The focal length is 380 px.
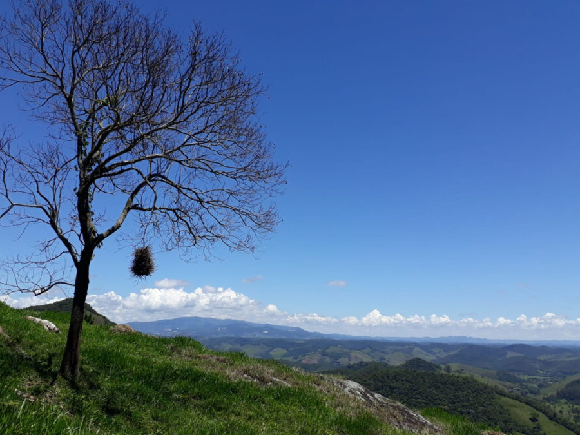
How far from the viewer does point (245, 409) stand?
986cm

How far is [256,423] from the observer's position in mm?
9101

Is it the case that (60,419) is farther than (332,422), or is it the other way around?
(332,422)

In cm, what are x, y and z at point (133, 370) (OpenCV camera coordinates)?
(-469, 457, 1119)

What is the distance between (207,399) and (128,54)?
9700 millimetres

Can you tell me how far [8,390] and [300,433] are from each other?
6422 millimetres

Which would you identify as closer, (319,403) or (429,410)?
(319,403)

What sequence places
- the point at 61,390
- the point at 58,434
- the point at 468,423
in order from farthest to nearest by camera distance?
1. the point at 468,423
2. the point at 61,390
3. the point at 58,434

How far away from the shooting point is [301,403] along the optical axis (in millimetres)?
11015

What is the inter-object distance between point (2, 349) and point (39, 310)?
12.6 m

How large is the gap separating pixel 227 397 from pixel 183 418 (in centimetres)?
194

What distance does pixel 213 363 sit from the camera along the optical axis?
46.8 ft

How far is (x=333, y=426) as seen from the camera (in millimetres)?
9690

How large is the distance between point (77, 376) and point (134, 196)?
494 cm

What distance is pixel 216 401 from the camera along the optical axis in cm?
999

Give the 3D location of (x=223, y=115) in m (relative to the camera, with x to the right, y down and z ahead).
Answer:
(-2.01, -3.08, 11.35)

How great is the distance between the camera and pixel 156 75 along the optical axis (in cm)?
1003

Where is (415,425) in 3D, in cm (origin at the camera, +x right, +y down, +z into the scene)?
(430, 715, 1314)

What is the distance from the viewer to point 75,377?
9275mm

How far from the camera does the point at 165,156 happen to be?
10645mm

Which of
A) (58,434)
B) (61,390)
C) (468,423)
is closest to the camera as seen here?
(58,434)

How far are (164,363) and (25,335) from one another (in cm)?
436
